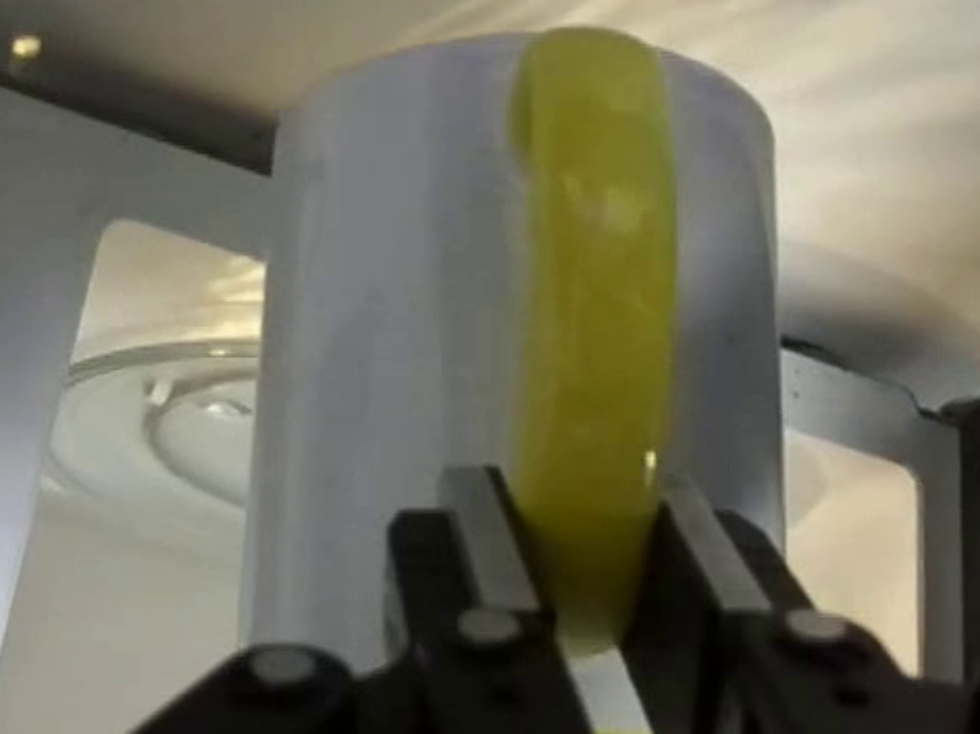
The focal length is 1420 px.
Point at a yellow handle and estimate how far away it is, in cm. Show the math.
Position in the image: (589, 94)
Edges: (590, 649), (594, 30)
Span in pixels = √((594 - 590)² + (649 - 30)²) = 619 px
Real span ≈ 7.2 cm
Depth = focal length × real span / span in pixels = 1420 × 7.2 / 619 = 16.5 cm
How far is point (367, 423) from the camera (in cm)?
17.9
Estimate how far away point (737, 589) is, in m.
0.14
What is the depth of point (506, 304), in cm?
17.1
